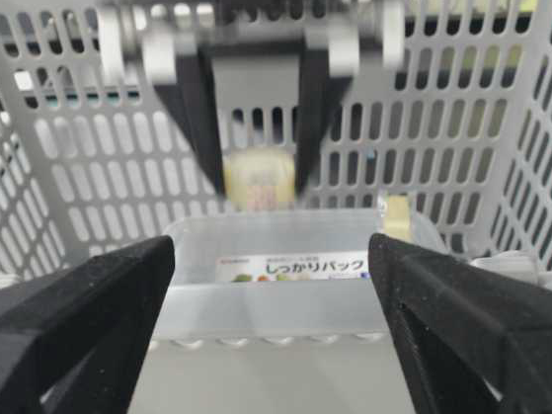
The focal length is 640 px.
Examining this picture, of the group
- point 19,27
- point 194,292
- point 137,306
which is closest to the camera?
point 137,306

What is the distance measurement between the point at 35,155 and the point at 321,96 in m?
0.256

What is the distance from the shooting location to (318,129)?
273mm

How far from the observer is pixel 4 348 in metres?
0.082

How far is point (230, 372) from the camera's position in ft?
0.814

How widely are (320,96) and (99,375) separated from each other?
16.8 centimetres

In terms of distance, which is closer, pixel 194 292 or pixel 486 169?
pixel 194 292

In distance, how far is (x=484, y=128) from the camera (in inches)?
17.09

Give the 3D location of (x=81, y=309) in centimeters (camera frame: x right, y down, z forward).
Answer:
(-3.1, 1.7, 10.2)

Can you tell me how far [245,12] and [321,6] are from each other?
31mm

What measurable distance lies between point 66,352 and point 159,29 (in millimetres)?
180

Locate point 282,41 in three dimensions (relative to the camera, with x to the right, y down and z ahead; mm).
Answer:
(3, -65, 253)

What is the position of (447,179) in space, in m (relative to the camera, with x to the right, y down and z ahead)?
(0.123, -0.020, 0.465)

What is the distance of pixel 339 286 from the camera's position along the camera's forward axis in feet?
0.741

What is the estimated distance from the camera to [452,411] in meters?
0.117

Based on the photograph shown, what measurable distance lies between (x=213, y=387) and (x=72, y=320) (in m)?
0.169

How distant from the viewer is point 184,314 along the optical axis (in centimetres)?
22.1

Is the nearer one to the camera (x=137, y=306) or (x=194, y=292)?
(x=137, y=306)

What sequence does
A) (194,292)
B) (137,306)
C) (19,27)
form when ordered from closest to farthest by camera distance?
(137,306) → (194,292) → (19,27)

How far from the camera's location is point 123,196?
46.5cm

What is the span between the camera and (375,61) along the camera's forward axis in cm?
25.5

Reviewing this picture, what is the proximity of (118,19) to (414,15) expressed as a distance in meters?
0.212

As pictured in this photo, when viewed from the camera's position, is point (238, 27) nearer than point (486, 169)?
Yes
